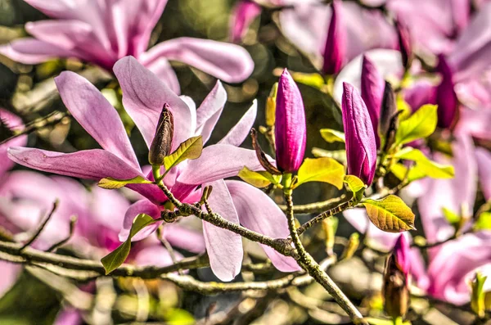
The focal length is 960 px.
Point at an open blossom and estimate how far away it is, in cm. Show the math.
Location: (183, 174)
Edges: (56, 81), (296, 265)
Size in the image = sqrt((296 - 56)^2 + (265 - 81)^2) = 302 px
True size ≈ 15.8 cm
Depth = focal length * true size / size in the image = 960 * 15.8 / 302 = 50.2 cm
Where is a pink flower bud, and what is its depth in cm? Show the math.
Location: (290, 125)
Edges: (286, 69), (290, 172)
Size in the image = sqrt((290 - 286)^2 + (172 - 69)^2) = 103 px
True size ≈ 5.2 cm
Depth = focal length * true size / size in the image = 960 * 5.2 / 103 = 48.5 cm
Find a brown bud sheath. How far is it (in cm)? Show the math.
Location: (162, 137)
Edges: (155, 164), (168, 105)
Size in the image = sqrt((168 - 155)^2 + (164 - 105)^2) = 60 px
True size ≈ 3.0 cm
Depth = focal length * true size / size in the image = 960 * 3.0 / 60 = 48.0 cm
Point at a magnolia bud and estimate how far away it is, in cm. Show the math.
Location: (397, 280)
Edges: (394, 318), (401, 235)
Size in the image = sqrt((401 - 394)^2 + (318 - 235)^2) = 83 px
True size ≈ 4.9 cm
Depth = focal length * true size / size in the image = 960 * 4.9 / 83 = 56.7 cm
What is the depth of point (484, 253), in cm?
70.9
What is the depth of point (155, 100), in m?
0.490
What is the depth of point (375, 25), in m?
0.879
